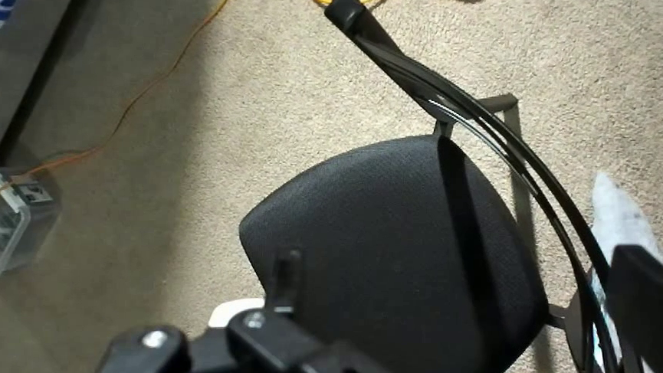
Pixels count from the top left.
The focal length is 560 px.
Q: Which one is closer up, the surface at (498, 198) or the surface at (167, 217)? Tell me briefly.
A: The surface at (498, 198) is nearer.
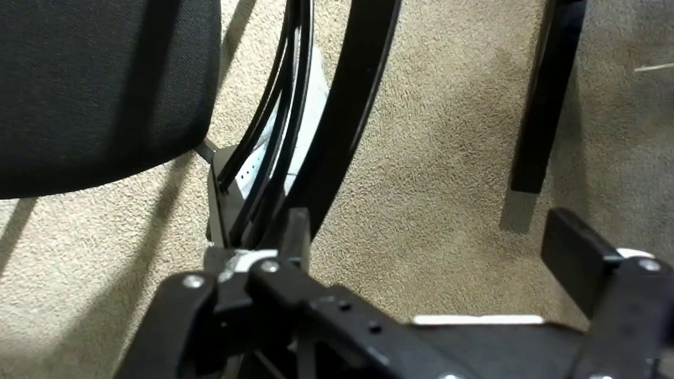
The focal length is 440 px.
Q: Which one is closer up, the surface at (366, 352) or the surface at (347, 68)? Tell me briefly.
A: The surface at (366, 352) is nearer.
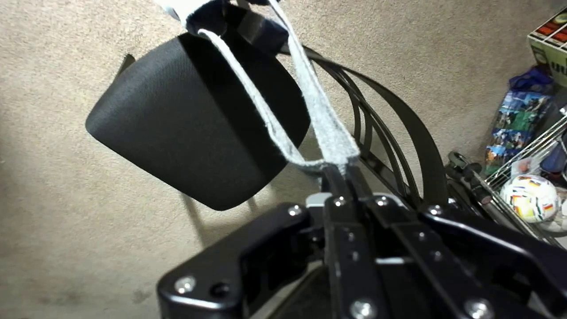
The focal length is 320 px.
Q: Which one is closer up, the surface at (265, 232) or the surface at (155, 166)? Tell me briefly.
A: The surface at (265, 232) is nearer.
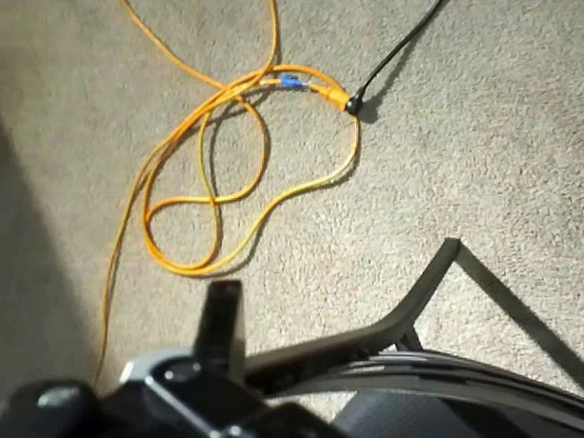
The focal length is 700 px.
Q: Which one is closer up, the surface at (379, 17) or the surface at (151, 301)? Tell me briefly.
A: The surface at (379, 17) is nearer.
